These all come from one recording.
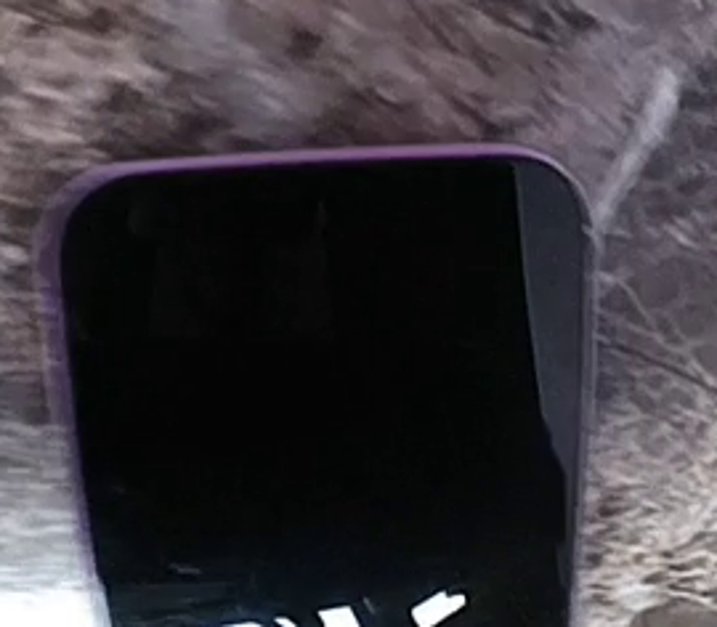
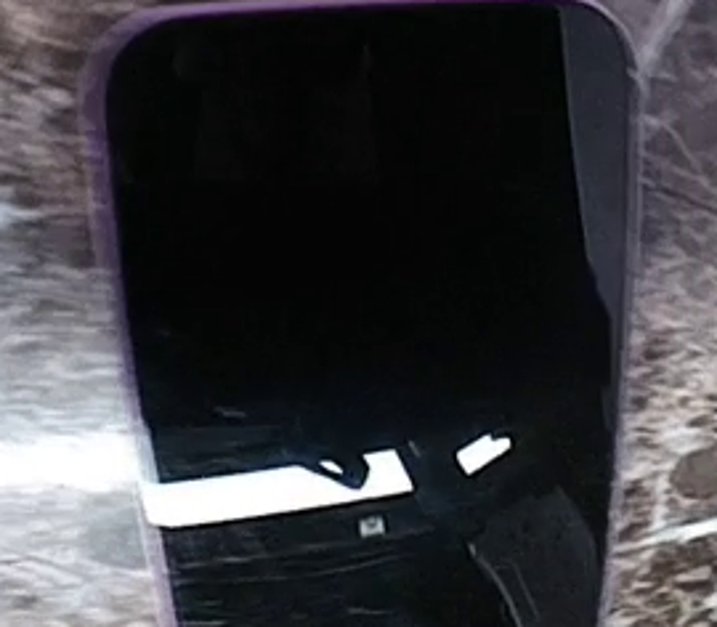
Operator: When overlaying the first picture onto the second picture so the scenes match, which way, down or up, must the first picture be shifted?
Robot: Up
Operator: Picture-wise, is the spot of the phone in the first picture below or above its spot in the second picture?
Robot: Below
